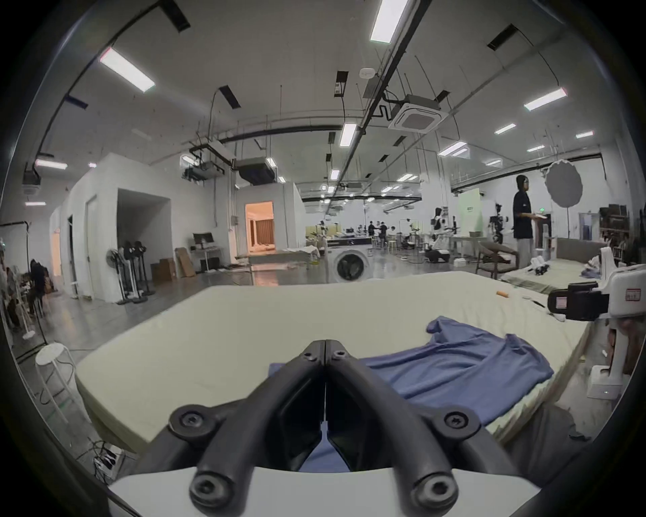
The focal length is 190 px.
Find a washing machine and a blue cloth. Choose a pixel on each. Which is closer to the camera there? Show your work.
Washing machine: pixel (351, 261), depth ~ 248.1 cm
Blue cloth: pixel (438, 379), depth ~ 33.0 cm
Comparison: 33.0 < 248.1
Closer to the camera: blue cloth
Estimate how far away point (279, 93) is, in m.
4.191
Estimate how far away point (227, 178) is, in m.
6.175
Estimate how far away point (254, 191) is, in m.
6.966
